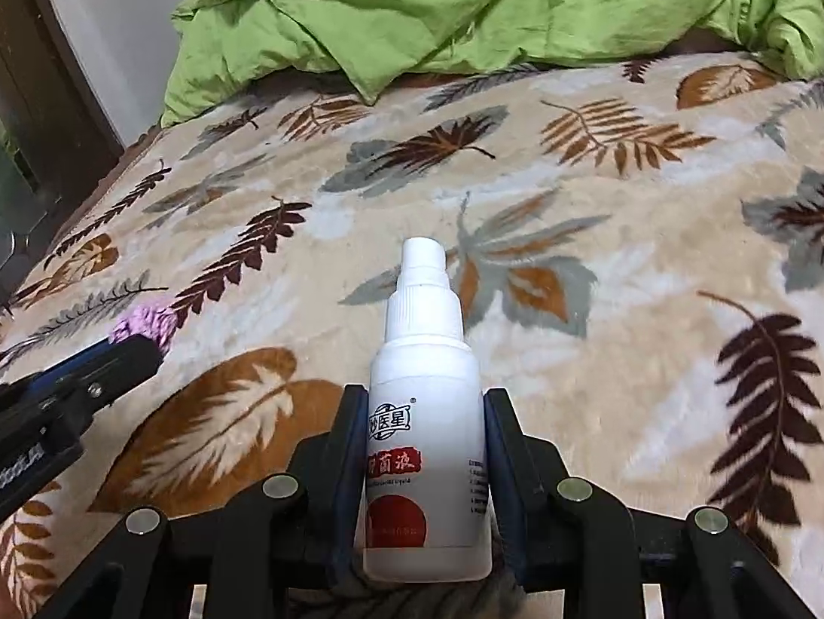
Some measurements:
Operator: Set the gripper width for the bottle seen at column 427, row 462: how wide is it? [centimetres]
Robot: Just about 2.7 cm.
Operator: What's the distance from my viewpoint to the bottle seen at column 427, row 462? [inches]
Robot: Approximately 3.8 in.
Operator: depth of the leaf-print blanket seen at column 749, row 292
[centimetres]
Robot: 21.6 cm or so.
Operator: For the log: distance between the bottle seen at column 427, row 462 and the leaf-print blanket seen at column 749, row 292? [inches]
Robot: It's about 8.8 in.
